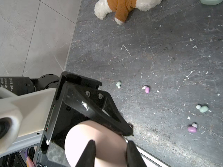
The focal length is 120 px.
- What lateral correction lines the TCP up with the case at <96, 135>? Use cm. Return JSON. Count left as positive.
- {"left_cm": 1.2}
